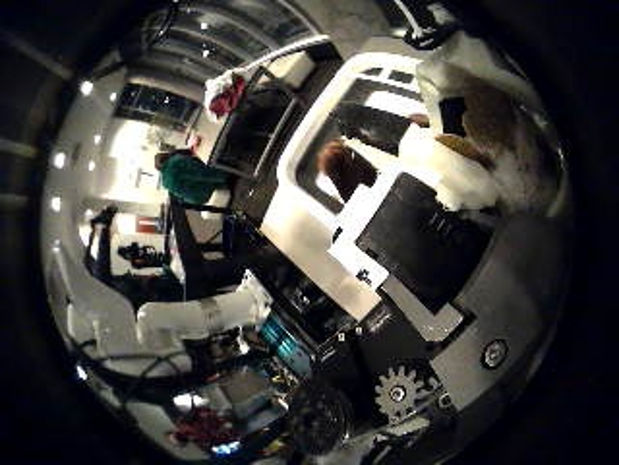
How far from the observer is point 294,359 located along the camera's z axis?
312 mm

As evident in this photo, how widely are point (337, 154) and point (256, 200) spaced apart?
1.56 metres

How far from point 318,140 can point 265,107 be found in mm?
2095

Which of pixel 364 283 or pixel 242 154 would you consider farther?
pixel 242 154

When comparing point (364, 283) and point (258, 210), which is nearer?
point (364, 283)

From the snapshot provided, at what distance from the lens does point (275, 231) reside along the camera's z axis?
1.491ft

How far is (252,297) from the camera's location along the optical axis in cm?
38.9

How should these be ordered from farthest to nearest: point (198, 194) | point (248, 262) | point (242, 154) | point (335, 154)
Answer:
1. point (242, 154)
2. point (198, 194)
3. point (248, 262)
4. point (335, 154)

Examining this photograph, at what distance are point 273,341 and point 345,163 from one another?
1.587 feet

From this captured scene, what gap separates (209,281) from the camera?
1.661ft

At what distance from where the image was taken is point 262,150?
1.54 m

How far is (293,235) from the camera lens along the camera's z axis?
1.359 feet

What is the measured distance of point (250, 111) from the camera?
1.84m

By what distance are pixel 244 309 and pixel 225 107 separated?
53.96 inches

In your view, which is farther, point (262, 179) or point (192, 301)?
point (262, 179)

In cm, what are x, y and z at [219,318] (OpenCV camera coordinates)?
(-21.4, 21.8, 28.7)

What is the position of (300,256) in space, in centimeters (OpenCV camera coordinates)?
(-1.7, 7.5, 39.6)

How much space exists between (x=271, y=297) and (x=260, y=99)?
8.788 feet

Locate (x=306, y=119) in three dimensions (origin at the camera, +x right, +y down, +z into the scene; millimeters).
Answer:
(-1, -218, 247)

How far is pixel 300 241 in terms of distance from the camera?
39.9cm

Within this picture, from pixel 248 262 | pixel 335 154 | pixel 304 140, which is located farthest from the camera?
pixel 248 262

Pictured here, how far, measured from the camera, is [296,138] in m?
0.26

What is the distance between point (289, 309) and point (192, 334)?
0.829 feet
